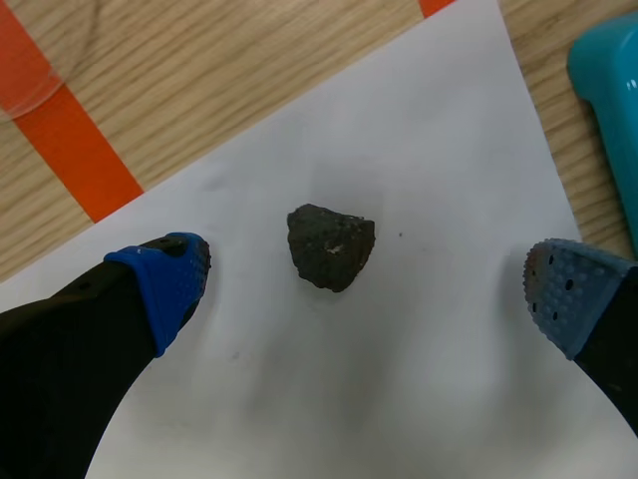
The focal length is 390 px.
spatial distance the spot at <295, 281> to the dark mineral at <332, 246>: 27 mm
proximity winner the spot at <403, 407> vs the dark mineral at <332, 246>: the dark mineral at <332, 246>
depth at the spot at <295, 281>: 131 mm
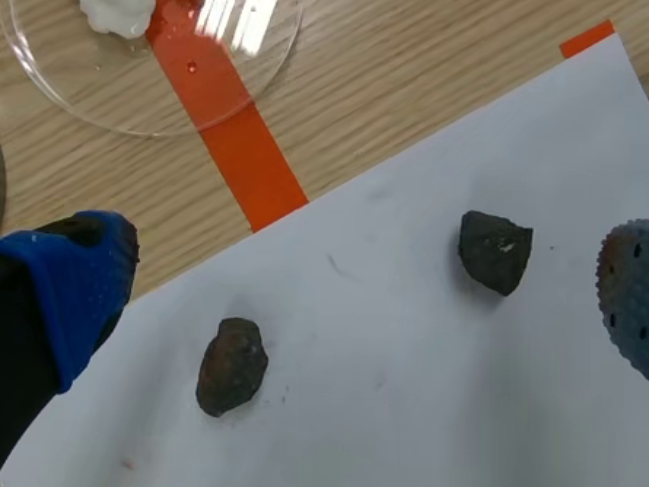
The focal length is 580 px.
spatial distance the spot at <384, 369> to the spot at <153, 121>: 108 mm
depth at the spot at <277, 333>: 184 mm
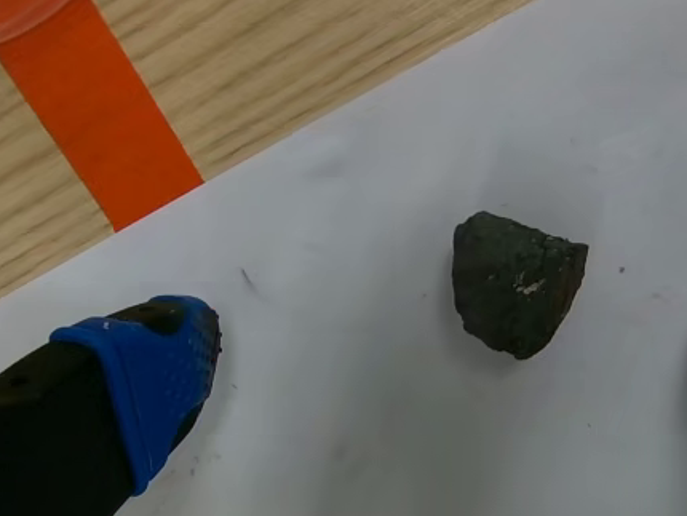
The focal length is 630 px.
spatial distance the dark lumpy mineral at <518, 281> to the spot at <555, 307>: 10 mm
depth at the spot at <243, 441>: 134 mm
